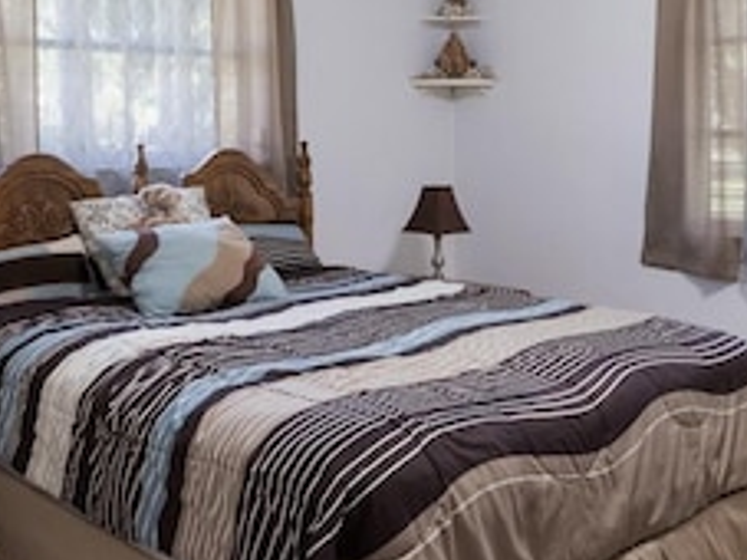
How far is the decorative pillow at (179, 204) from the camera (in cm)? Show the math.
Edges: (139, 207), (207, 202)
Physical size ≈ 25.7 cm
Apparent size = sqrt((207 - 139)^2 + (207 - 202)^2) = 68 px
Focal length ≈ 970 px
Distance = focal length * physical size / apparent size = 970 * 25.7 / 68 = 366.6 cm
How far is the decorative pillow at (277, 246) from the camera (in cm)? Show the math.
Edges: (242, 224), (322, 266)
Physical size ≈ 37.2 cm
Apparent size = sqrt((322 - 242)^2 + (266 - 224)^2) = 90 px
Distance = focal length * physical size / apparent size = 970 * 37.2 / 90 = 400.9 cm
